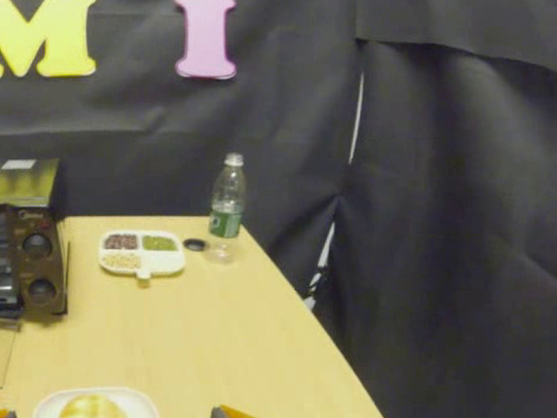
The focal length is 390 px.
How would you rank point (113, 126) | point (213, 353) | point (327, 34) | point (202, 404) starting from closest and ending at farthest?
point (202, 404)
point (213, 353)
point (113, 126)
point (327, 34)

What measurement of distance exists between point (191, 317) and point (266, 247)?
2.038ft

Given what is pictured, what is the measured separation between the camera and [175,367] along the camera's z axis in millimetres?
416

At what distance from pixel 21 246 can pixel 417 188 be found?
84.5 cm

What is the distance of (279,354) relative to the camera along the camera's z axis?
491 millimetres

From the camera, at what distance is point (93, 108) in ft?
2.75

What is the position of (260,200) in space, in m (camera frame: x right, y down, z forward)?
(-0.051, -0.027, 1.080)

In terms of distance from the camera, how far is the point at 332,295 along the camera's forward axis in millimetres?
1176

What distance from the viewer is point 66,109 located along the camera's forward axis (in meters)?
0.80

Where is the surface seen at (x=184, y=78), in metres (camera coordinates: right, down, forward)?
(-0.210, -0.392, 0.925)

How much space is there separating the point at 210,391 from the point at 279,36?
1.00 meters

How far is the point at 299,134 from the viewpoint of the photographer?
3.508 ft

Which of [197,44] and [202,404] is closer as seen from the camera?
[202,404]

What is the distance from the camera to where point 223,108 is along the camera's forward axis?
98.6 centimetres

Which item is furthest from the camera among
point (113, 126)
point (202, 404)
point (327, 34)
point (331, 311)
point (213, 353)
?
point (331, 311)

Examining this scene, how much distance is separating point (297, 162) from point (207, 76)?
0.36 metres

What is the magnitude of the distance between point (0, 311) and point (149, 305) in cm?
22.3

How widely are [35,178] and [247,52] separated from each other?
0.74 m

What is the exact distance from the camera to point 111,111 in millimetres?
862

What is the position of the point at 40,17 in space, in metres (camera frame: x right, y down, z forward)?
(-0.501, -0.588, 0.703)

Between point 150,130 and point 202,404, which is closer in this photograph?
point 202,404

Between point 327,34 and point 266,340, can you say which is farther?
point 327,34

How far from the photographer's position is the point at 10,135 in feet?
2.43
